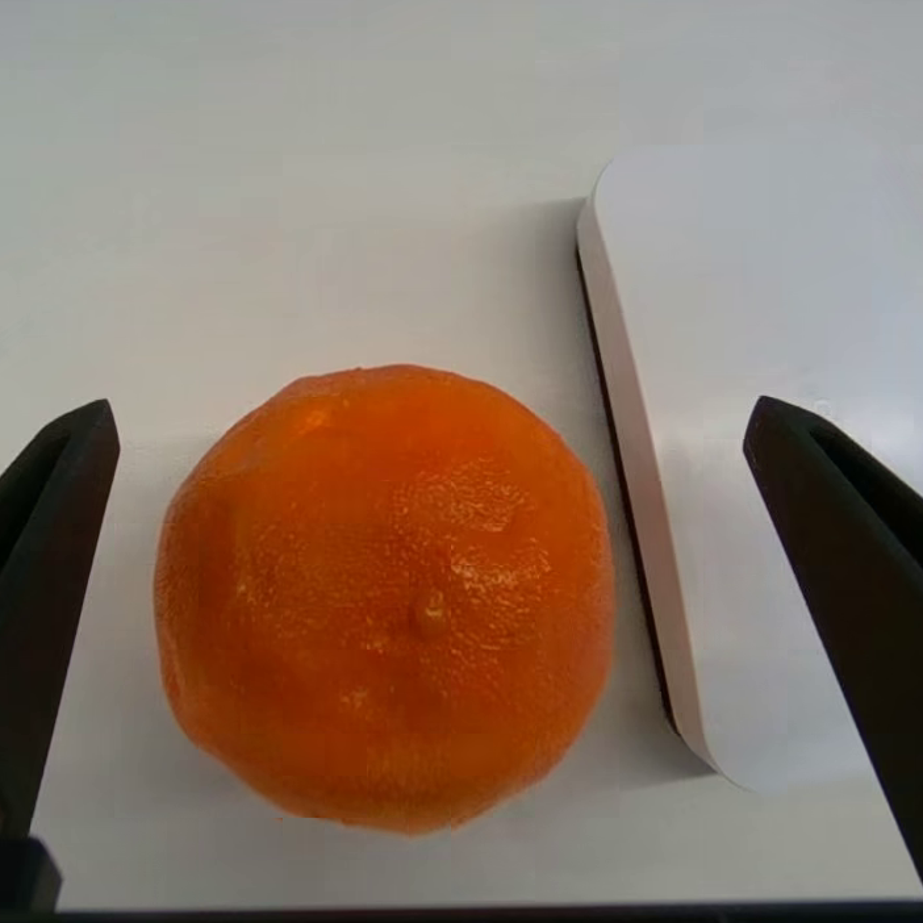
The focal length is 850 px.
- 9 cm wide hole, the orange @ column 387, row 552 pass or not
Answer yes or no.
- Yes.
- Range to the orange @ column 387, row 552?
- 11.3 cm.
